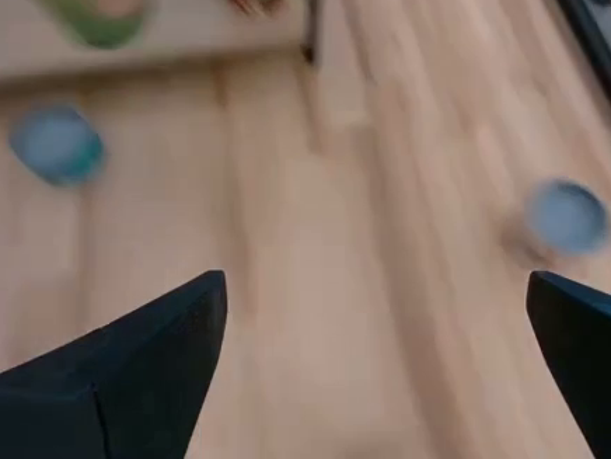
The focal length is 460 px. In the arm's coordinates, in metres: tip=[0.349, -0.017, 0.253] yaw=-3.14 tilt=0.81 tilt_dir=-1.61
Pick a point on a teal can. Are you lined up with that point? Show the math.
Teal can: pixel (56, 142)
Where the gripper would land if lowered straight down: (337, 385)
Gap right in the picture ≈ -0.242 m
Gap up in the picture ≈ 0.188 m
Picture right, in the arm's axes = (cos(yaw), sin(yaw)) = (cos(-3.14), sin(-3.14)) = (-1.000, -0.002)
Picture up, in the arm's axes = (-sin(yaw), cos(yaw)) = (0.002, -1.000)
Move = gap right × picture right + gap up × picture up = -0.242 × (-1.000, -0.002) + 0.188 × (0.002, -1.000) = (0.242, -0.188) m
New position = tip + move = (0.349, -0.017) + (0.242, -0.188) = (0.591, -0.205) m
Length of the move = √(0.242² + (-0.188)²) = 0.306 m
Lined up (within 0.02 m)? 0.306 ≥ 0.02, so no
